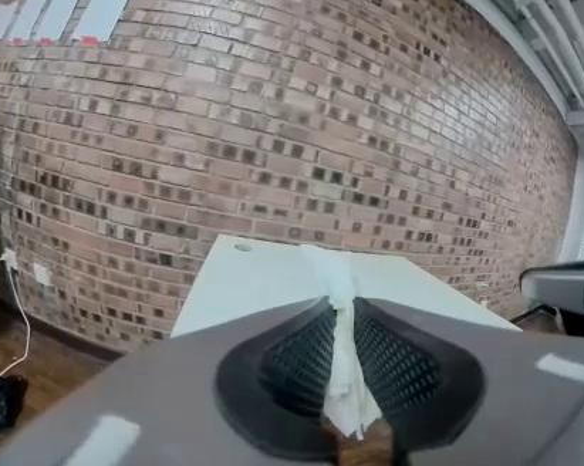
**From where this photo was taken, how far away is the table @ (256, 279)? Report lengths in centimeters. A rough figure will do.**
54cm from the camera.

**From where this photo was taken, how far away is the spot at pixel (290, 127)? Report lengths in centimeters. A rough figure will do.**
70cm from the camera.

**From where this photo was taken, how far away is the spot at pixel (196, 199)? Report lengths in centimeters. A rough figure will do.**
73cm from the camera.

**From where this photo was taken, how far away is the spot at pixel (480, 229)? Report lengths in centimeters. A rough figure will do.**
99cm from the camera.

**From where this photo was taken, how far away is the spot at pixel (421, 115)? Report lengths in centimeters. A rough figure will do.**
74cm from the camera.

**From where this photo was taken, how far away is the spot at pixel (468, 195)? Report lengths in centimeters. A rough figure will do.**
91cm from the camera.

